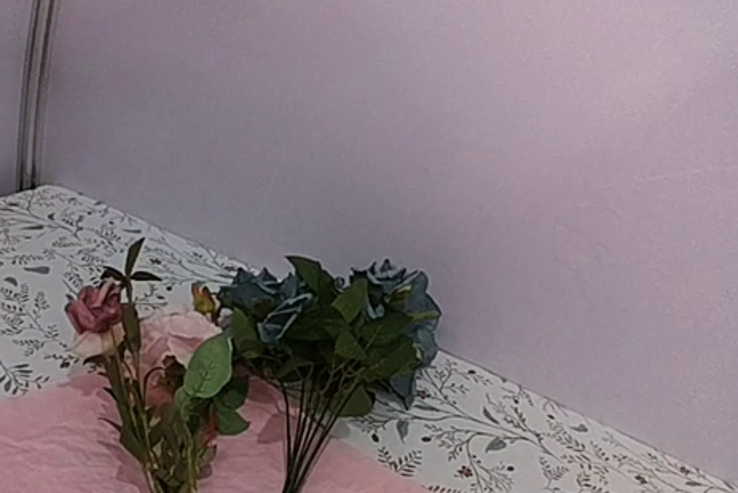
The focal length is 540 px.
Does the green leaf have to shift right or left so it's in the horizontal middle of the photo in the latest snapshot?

right

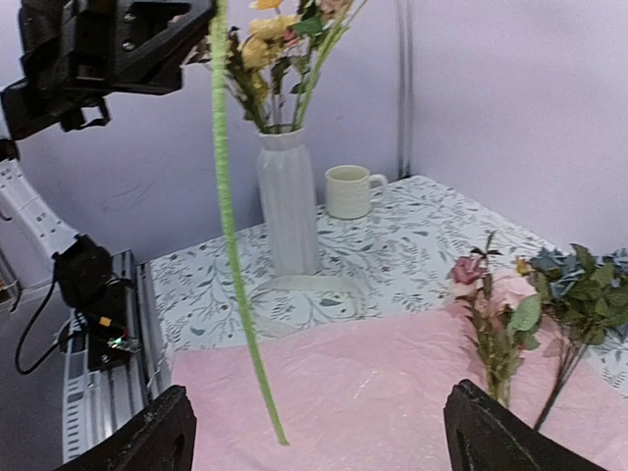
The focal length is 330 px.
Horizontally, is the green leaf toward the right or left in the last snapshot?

right

